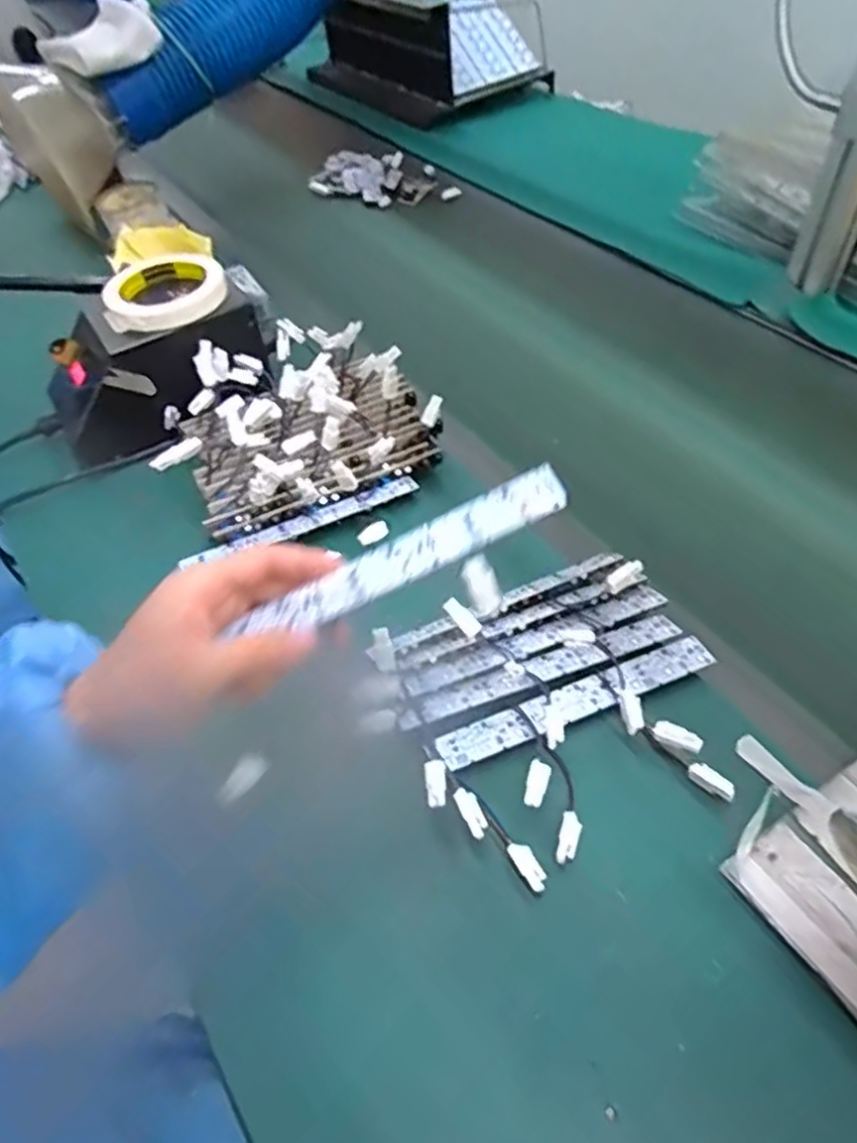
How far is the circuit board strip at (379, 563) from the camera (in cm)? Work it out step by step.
Edges: (225, 638), (555, 472)
True size ≈ 18.4 cm
Size in pixels = √((555 - 225)² + (638 - 472)²) = 369 px
Focal length ≈ 700 px
Distance = focal length × true size / size in pixels = 700 × 18.4 / 369 = 34.9 cm
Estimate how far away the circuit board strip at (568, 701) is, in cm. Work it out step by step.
Edges: (440, 757), (706, 649)
True size ≈ 17.8 cm
Size in pixels = √((706 - 440)² + (757 - 649)²) = 287 px
Distance = focal length × true size / size in pixels = 700 × 17.8 / 287 = 43.4 cm
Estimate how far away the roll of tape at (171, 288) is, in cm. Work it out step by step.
Edges: (104, 312), (225, 274)
True size ≈ 11.0 cm
Size in pixels = √((225 - 104)² + (312 - 274)²) = 127 px
Distance = focal length × true size / size in pixels = 700 × 11.0 / 127 = 60.6 cm
